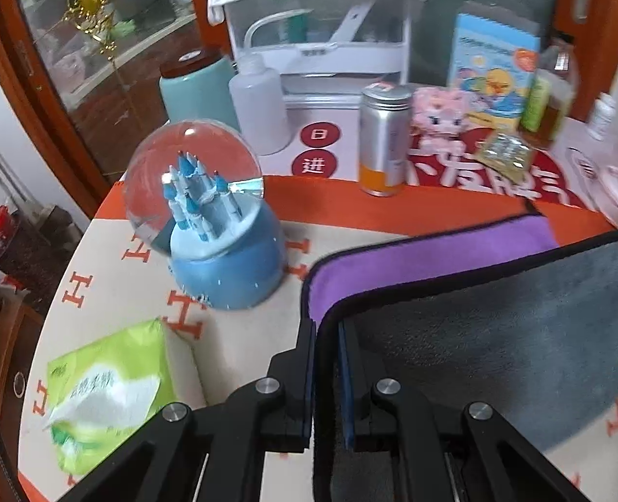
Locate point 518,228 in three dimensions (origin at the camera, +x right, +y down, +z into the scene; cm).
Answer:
(21.9, -2.4, 25.6)

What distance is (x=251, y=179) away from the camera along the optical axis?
196 mm

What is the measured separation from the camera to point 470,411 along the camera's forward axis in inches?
2.46

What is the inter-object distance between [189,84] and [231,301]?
0.269 metres

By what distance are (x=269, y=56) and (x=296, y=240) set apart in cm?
26.4

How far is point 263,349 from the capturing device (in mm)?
233

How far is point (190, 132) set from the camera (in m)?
0.174

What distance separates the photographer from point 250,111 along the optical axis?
1.068 feet

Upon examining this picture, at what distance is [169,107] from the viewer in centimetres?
33.4

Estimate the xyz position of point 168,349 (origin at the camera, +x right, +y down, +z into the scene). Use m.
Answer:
(-0.099, 0.068, 0.185)

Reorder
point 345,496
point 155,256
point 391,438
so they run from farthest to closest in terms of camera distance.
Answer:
1. point 155,256
2. point 345,496
3. point 391,438

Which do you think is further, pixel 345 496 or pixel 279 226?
pixel 279 226

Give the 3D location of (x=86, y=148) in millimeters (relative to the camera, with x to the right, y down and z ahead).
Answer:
(-785, -360, 793)

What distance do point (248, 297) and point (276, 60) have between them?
0.319m

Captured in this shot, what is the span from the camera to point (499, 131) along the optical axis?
0.365 m

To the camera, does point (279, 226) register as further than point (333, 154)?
No

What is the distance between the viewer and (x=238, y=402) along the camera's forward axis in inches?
2.80

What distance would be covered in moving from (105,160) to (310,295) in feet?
3.462

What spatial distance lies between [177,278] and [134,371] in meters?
0.083

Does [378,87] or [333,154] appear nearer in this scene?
[378,87]

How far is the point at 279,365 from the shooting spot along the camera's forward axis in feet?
0.298

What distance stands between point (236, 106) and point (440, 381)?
345mm

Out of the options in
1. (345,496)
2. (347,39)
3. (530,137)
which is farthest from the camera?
(530,137)
